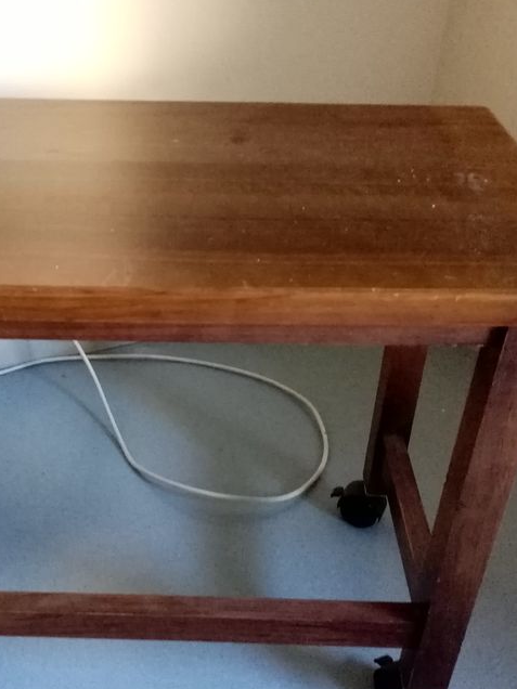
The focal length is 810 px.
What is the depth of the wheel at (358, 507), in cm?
113.2
